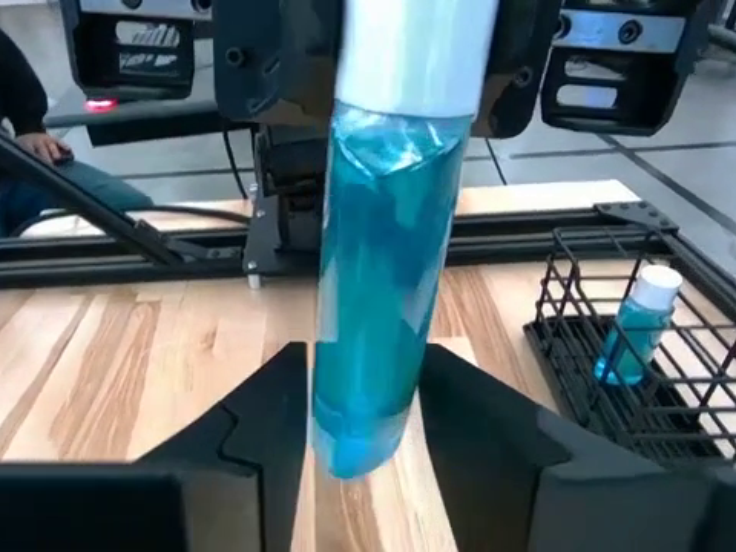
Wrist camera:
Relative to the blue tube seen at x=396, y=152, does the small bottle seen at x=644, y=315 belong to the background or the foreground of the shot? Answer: The background.
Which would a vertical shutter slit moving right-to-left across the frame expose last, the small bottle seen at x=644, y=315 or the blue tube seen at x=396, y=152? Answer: The blue tube.
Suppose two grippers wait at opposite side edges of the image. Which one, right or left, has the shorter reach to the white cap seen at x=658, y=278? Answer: Right.
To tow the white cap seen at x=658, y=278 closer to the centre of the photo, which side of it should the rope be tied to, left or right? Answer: Left.
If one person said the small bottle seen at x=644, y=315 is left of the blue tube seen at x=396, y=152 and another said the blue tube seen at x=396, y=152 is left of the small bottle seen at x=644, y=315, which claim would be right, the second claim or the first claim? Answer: The second claim.
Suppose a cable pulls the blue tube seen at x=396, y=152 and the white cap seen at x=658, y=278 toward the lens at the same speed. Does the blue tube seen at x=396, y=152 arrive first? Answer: Yes.
